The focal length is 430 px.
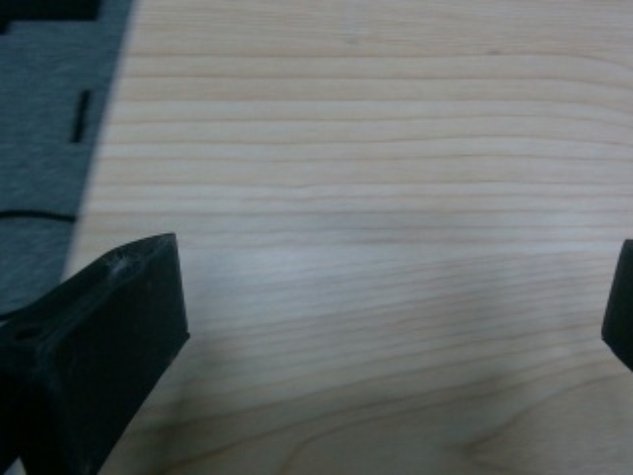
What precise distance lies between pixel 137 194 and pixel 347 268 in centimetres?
6.5

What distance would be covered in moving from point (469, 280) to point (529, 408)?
0.116ft

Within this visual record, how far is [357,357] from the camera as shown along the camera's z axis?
10.8cm

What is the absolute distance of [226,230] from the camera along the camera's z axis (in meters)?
0.124

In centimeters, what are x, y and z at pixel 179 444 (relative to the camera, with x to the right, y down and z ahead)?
(-3.1, 4.7, 9.9)

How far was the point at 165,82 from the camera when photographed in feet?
0.490

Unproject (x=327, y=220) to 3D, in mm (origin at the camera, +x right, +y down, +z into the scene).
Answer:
(3, -5, 125)

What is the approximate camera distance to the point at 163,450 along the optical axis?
99mm

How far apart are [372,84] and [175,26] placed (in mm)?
77

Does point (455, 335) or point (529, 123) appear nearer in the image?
point (455, 335)

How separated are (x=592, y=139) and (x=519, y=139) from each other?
0.086ft

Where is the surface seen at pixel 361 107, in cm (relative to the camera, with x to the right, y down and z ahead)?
(1.5, -4.4, 14.5)

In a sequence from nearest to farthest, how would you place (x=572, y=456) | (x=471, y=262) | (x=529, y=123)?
(x=572, y=456) < (x=471, y=262) < (x=529, y=123)

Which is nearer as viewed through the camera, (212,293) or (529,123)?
(212,293)

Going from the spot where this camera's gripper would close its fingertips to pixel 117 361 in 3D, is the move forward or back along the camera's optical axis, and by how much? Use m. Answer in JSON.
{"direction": "back", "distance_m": 0.041}

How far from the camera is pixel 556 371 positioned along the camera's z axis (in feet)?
0.344

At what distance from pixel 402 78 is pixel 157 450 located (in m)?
0.135

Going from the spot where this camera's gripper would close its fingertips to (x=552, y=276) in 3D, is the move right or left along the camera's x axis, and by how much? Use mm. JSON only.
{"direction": "right", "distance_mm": 47}

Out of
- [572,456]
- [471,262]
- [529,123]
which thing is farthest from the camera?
[529,123]

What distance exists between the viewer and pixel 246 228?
0.124 m

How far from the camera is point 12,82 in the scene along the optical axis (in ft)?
3.169

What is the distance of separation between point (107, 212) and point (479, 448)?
0.382ft

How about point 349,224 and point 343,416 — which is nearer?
point 343,416

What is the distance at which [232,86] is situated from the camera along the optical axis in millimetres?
149

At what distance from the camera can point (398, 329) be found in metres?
0.111

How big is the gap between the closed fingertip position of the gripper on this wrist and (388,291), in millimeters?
9

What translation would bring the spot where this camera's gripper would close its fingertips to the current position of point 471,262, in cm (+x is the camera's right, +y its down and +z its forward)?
(2.4, 0.1, 0.8)
